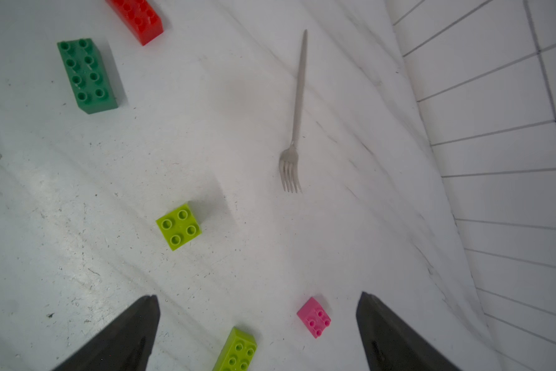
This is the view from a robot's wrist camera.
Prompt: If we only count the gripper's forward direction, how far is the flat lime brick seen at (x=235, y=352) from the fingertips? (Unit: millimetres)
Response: 80 mm in the pointing direction.

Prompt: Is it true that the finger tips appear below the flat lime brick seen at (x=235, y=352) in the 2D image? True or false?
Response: False.

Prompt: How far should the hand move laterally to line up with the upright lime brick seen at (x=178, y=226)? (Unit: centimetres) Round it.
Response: Roughly 8 cm left.

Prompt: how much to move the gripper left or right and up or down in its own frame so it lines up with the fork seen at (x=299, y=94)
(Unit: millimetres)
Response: The alignment correction needed for the fork seen at (x=299, y=94) in the gripper frame is 58 mm right and 65 mm up.

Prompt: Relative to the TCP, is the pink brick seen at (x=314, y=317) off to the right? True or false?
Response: True.

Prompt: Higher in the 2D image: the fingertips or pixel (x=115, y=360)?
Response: The fingertips are higher in the 2D image.

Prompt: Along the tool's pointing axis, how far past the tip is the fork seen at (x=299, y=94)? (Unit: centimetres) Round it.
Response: About 26 cm.

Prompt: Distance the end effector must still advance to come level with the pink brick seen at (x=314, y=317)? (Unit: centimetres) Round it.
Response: 12 cm ahead.

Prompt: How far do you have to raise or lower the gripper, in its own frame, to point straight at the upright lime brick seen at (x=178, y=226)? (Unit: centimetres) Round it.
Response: Go 4 cm down.

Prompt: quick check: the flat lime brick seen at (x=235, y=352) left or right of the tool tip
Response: Left.

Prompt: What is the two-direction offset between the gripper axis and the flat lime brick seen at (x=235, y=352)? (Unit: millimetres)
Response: The gripper should go 27 mm left and 190 mm down.

